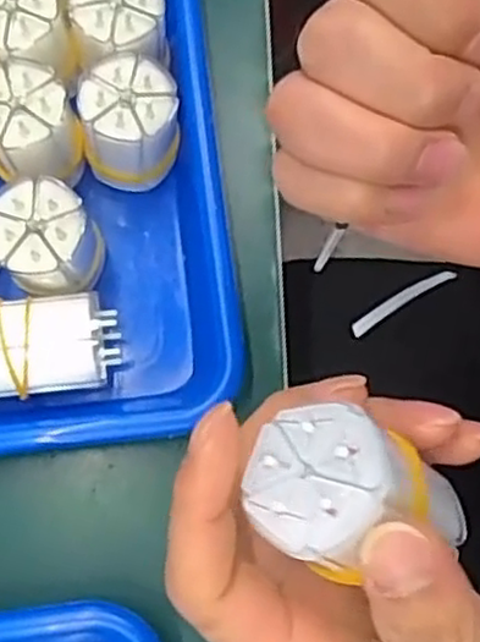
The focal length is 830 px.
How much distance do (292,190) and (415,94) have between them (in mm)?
43

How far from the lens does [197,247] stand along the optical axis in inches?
14.61

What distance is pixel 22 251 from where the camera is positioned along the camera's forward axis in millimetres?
313

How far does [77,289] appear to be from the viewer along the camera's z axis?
13.76 inches

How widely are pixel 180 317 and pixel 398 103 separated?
17.9 cm

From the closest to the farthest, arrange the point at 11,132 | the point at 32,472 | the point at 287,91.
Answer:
the point at 287,91 < the point at 11,132 < the point at 32,472

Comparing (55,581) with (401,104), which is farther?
(55,581)

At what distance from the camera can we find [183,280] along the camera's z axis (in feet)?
1.219

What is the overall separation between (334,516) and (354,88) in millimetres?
107

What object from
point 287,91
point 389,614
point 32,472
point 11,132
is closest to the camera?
point 389,614

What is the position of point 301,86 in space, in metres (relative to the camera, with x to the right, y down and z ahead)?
(0.016, -0.062, 0.218)

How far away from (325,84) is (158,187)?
0.170m

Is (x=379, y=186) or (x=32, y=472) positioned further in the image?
(x=32, y=472)

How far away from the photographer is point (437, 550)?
193 millimetres

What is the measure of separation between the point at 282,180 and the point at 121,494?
0.183m

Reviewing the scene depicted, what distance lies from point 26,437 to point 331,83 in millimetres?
198

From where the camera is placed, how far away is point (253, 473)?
20.8cm

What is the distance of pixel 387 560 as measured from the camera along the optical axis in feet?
0.631

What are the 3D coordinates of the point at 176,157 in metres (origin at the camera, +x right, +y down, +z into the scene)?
(-0.029, -0.074, 0.372)

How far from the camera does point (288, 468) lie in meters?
0.205

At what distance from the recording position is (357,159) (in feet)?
0.715

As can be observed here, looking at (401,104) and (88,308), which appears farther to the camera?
(88,308)

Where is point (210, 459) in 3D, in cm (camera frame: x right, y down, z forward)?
(-0.7, 3.3, 19.7)
